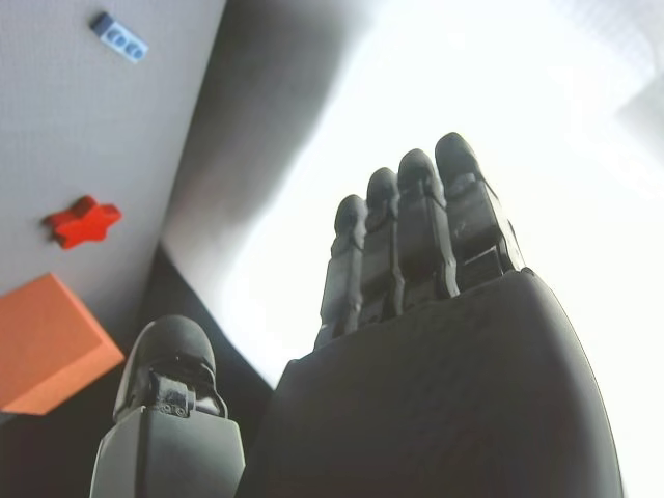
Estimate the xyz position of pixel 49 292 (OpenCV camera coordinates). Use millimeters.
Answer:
(-327, 29, 360)

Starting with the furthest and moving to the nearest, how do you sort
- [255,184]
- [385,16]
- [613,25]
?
[255,184]
[385,16]
[613,25]

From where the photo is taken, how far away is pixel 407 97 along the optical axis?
29.0 cm

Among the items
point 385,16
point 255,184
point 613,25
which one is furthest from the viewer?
point 255,184

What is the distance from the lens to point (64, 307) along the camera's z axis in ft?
1.19

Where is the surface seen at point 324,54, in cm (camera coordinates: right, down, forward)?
(-2.8, -19.1, 31.0)

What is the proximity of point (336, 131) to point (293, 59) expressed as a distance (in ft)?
0.25

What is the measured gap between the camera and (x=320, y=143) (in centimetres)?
35.0

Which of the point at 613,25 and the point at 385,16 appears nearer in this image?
the point at 613,25

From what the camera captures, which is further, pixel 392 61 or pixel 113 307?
pixel 113 307

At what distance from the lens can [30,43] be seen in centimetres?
20.1

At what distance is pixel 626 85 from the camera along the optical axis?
0.19m

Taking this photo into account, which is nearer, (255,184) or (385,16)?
(385,16)

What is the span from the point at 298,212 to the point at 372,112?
5.63 inches

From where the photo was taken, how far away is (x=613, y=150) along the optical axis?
0.718 feet

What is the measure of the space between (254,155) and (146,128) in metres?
0.11

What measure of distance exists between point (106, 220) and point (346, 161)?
0.25 meters

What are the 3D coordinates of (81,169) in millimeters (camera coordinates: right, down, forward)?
(-242, -84, 298)

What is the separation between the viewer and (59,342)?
0.34 metres

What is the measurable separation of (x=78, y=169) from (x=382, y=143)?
0.889ft

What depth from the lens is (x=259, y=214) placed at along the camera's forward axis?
0.42 metres

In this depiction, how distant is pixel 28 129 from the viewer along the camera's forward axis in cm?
23.8

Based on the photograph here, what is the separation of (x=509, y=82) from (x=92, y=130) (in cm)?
32.8
